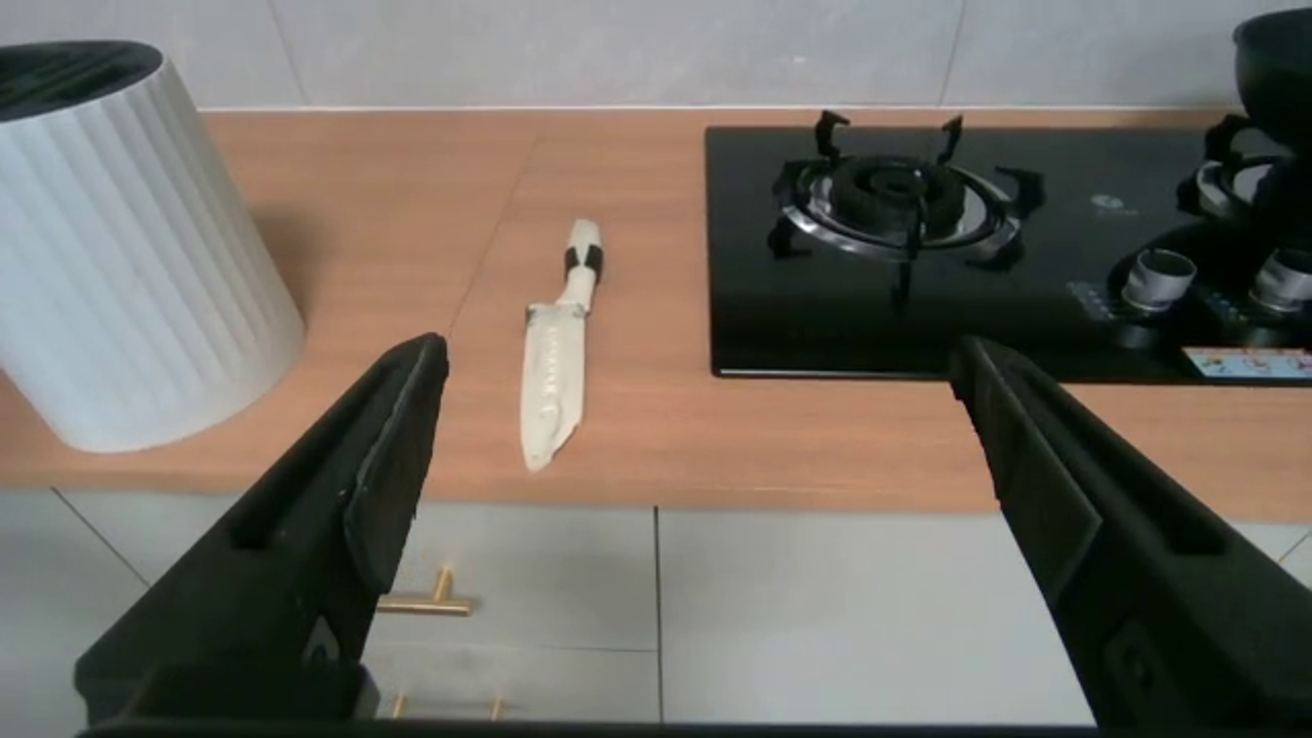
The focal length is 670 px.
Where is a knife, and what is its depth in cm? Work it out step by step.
Pixel: (554, 353)
Edge pixels: (526, 341), (585, 348)
Size in pixels = √((585 − 526)² + (348 − 341)²) = 59 px
True size ≈ 4.2 cm
Distance = focal length × true size / size in pixels = 670 × 4.2 / 59 = 47.7 cm
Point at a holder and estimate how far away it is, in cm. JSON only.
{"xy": [124, 244], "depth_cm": 35.4}
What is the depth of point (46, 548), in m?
0.507
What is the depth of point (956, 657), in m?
0.529
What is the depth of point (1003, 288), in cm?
51.7
